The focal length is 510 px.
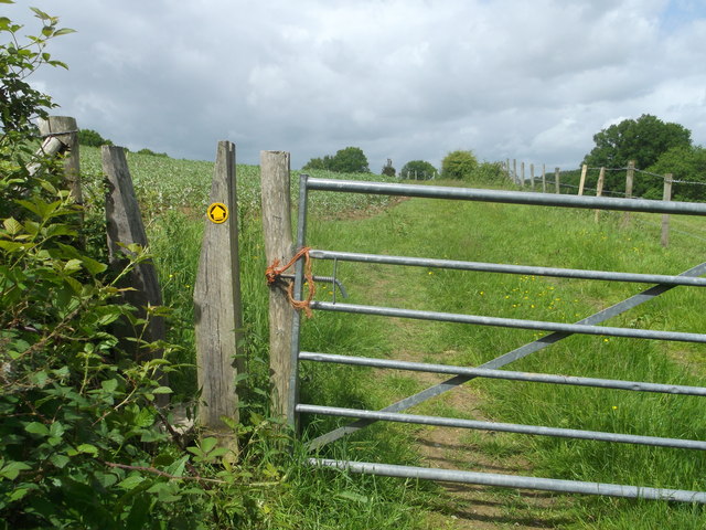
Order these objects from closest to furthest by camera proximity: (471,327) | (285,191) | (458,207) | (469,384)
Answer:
(285,191) < (469,384) < (471,327) < (458,207)

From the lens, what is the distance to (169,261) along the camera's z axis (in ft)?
14.3

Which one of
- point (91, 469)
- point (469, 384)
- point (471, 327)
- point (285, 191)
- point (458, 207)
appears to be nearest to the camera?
point (91, 469)

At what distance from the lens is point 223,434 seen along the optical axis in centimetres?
266

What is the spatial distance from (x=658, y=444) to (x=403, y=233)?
8.92m

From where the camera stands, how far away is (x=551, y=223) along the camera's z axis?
34.8ft

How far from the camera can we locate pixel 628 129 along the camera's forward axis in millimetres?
70562

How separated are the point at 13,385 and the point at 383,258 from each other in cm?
146

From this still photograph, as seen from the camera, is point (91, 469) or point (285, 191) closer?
point (91, 469)

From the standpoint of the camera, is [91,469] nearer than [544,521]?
Yes

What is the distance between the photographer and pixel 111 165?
2.47 m

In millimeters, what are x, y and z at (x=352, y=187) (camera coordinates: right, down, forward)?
(-2, -352, 2295)

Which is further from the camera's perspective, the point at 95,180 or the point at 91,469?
the point at 95,180

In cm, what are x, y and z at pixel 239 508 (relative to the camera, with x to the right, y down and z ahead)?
(-46, 99, 207)

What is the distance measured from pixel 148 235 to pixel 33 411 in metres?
3.12

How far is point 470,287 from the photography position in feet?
20.9

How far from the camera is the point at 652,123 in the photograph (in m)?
68.4

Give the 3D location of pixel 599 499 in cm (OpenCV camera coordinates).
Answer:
(131, 124, 269)

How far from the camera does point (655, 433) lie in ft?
9.85

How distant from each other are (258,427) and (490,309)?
12.3ft

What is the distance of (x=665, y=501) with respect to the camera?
2461 mm

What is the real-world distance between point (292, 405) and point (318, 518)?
1.73 feet

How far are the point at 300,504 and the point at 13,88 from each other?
2189mm
